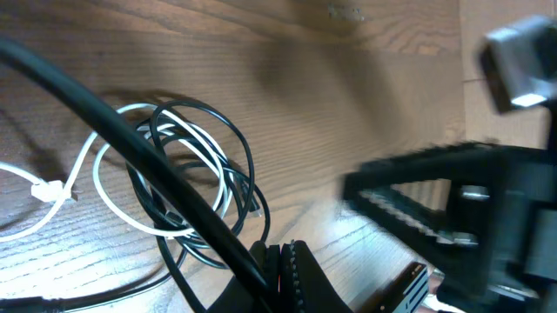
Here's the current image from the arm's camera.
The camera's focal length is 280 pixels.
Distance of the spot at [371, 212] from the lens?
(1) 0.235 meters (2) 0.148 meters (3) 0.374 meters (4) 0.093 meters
(2) 0.148 meters
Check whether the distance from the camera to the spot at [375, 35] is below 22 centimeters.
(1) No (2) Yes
(1) No
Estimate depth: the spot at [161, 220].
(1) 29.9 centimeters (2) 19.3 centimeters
(2) 19.3 centimeters
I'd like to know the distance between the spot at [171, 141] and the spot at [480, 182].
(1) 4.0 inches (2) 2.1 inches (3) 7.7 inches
(3) 7.7 inches
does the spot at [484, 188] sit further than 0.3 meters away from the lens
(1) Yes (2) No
(2) No
